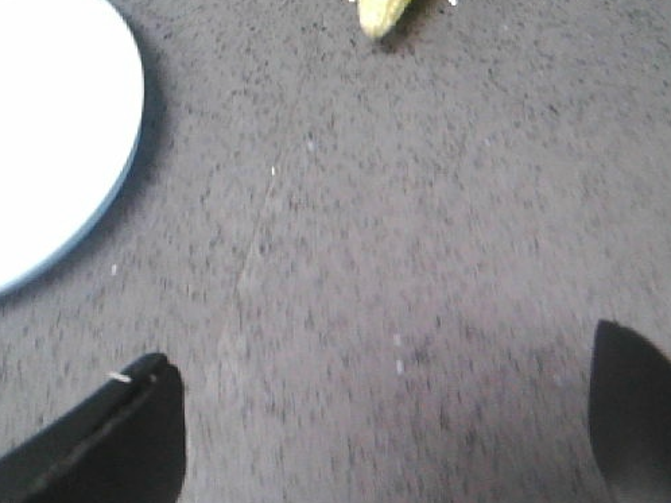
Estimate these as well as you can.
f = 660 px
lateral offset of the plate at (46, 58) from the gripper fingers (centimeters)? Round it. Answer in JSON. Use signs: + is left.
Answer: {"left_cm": 17}
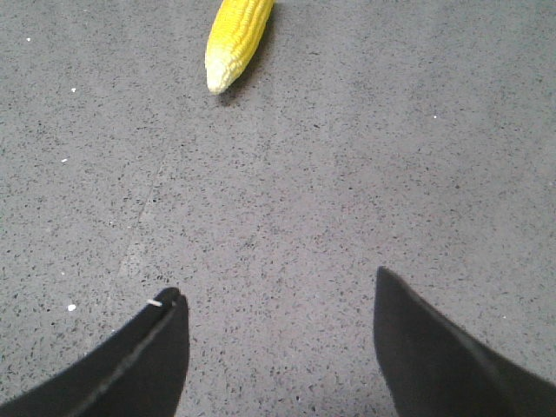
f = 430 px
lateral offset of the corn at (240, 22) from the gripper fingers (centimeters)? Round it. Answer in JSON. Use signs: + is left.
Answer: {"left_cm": 4}
